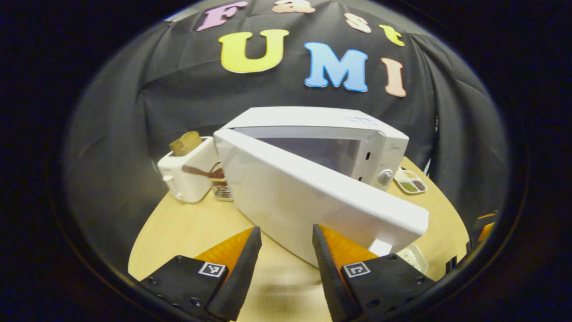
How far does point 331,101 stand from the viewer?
70.9 centimetres

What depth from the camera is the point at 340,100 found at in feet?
2.304

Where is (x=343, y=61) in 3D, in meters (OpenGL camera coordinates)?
(0.303, 0.605, -0.572)

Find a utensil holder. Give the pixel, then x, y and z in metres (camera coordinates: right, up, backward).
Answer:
(219, 189), at (-0.206, -0.097, -0.420)

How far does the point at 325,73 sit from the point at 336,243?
0.806 metres

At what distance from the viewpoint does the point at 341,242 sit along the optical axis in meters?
0.100

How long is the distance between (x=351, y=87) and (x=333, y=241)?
82.9 centimetres

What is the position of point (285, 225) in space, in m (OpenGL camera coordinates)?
(-0.002, -0.119, -0.221)

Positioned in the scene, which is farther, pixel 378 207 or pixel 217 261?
pixel 378 207

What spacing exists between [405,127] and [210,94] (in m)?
1.187

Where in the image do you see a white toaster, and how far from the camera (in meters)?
(186,175), 0.372 meters

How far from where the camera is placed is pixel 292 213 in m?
0.190

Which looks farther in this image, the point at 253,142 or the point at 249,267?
the point at 253,142

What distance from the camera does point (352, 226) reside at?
0.122m

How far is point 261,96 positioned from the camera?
0.669m

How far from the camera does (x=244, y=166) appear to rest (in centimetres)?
23.2

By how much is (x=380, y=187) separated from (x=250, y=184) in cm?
33.4

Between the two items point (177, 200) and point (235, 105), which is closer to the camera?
point (177, 200)

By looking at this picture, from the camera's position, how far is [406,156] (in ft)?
2.645
